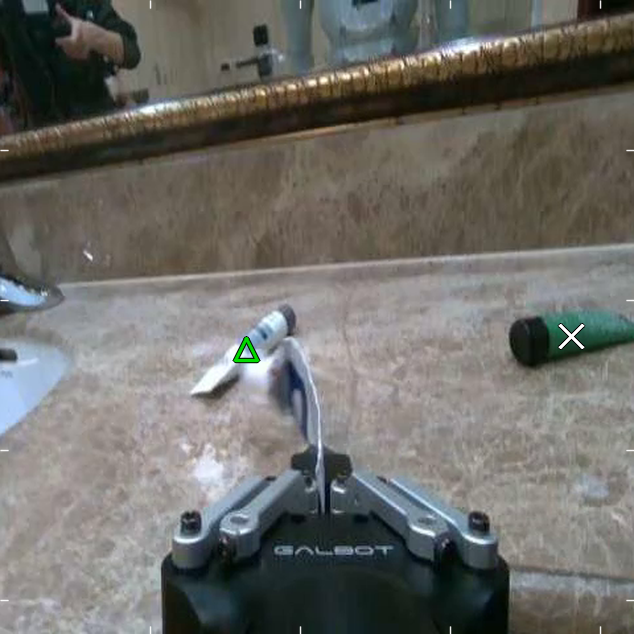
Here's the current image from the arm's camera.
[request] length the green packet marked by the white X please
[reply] Approximately 9.3 centimetres.
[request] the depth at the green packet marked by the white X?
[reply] Approximately 31.6 centimetres.
